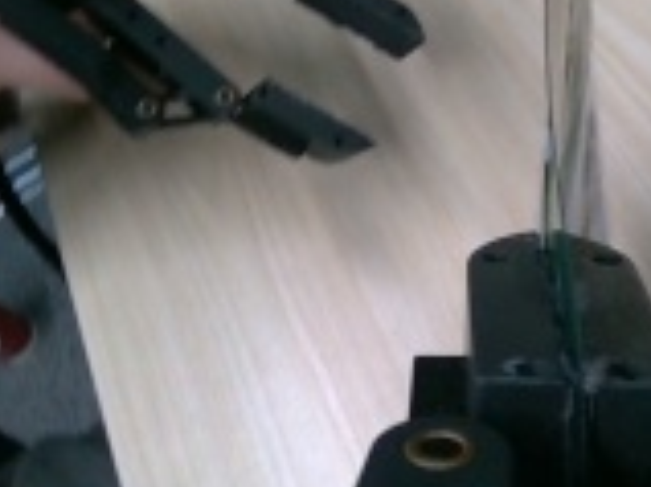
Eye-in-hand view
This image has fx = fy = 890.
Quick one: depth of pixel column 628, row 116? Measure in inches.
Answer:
11.4 in from the camera.
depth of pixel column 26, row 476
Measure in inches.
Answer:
Looks like 18.4 in.
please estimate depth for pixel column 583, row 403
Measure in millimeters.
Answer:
It's about 77 mm away.
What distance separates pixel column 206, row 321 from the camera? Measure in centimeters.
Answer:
33.3 cm or so.
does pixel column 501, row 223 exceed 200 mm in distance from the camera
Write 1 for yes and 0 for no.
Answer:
1
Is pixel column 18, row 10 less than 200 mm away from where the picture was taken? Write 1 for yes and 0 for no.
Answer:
0
